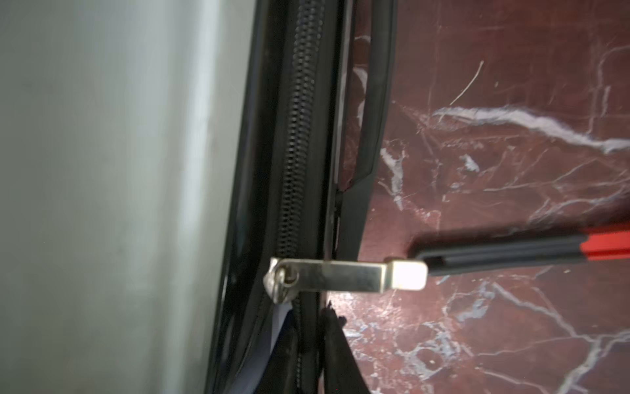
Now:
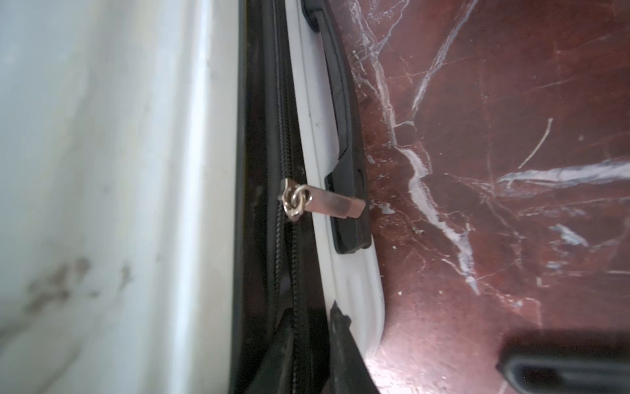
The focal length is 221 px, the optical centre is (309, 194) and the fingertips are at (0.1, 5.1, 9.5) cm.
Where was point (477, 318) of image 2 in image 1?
[397, 228]
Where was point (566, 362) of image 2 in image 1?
[450, 251]
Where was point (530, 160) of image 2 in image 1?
[459, 97]
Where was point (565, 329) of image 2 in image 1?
[451, 230]
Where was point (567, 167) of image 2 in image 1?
[481, 108]
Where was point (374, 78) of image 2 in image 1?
out of view
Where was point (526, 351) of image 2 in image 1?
[427, 247]
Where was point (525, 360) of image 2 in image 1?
[427, 253]
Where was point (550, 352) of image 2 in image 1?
[441, 246]
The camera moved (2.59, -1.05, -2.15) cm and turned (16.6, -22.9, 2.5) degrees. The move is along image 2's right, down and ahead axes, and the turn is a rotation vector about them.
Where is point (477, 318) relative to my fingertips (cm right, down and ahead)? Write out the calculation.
Match in image 1: (397, 228)
Lens distortion: small
Without the rotation = (397, 228) rotated by (-16.6, 22.9, -2.5) degrees = (552, 316)
Disparity in x = 552 - 477 = 75 px
Pixels from centre = 552 - 309 = 243 px
Depth = (focal length * move right - pixels from centre * move ahead) / disparity = (221 * 2.59 - 243 * (-2.15)) / 75 = (572.39 - (-522.45)) / 75 = 1094.84 / 75 = 14.6 cm
Right of the camera ≈ 11.1 cm
Down from the camera ≈ 7.7 cm
Offset = (right, down, depth) - fingertips = (11.1, 7.7, 14.6) - (0.1, 5.1, 9.5) = (11.0, 2.6, 5.1) cm
Is that point where the fingertips would close? no
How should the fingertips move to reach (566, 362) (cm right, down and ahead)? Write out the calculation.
Match in image 1: (450, 251)
Lens distortion: small
Without the rotation = (450, 251) rotated by (-16.6, 22.9, -2.5) degrees = (689, 371)
Disparity in x = 689 - 566 = 123 px
Pixels from centre = 689 - 309 = 380 px
Depth = (focal length * move right - pixels from centre * move ahead) / disparity = (221 * 2.59 - 380 * (-2.15)) / 123 = (572.39 - (-817)) / 123 = 1389.39 / 123 = 11.3 cm
Right of the camera ≈ 13.1 cm
Down from the camera ≈ 8.1 cm
Offset = (right, down, depth) - fingertips = (13.1, 8.1, 11.3) - (0.1, 5.1, 9.5) = (13.0, 3.0, 1.8) cm
Is that point where the fingertips would close? no
